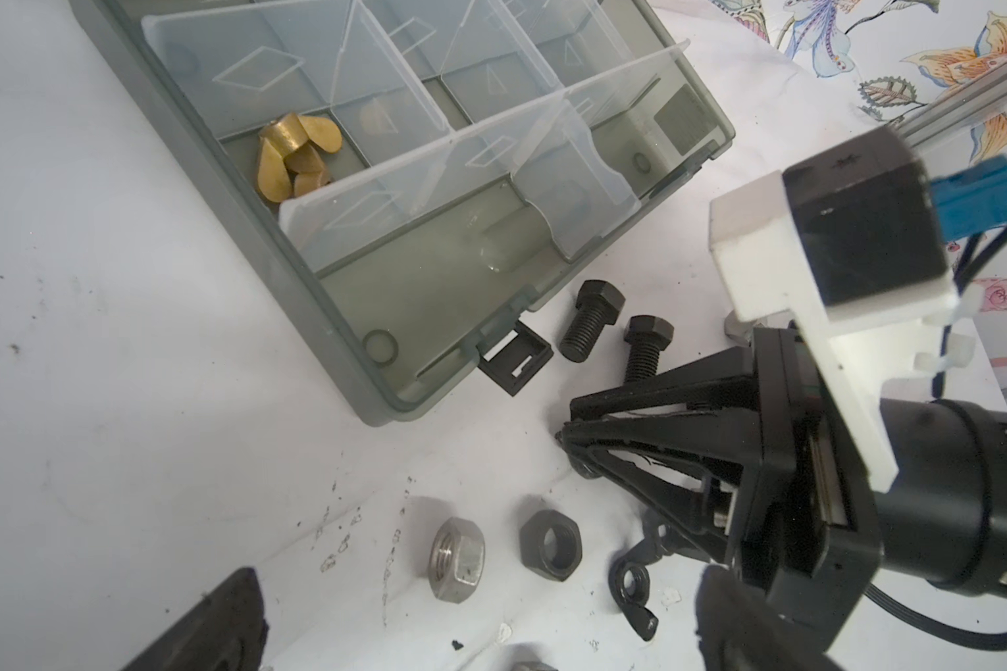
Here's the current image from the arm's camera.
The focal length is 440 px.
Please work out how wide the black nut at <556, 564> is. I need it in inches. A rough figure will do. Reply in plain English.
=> The physical width of the black nut at <556, 564> comes out to 1 inch.
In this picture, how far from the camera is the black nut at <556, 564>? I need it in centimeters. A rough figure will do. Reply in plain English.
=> Along the camera's viewing axis, the black nut at <556, 564> is 18 centimeters out.
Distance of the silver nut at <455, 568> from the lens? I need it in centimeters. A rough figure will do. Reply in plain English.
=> In camera coordinates, the silver nut at <455, 568> has a depth of 15 centimeters.
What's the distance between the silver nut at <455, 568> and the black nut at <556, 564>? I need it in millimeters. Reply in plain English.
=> The segment joining the silver nut at <455, 568> and the black nut at <556, 564> has a length of 52 millimeters.
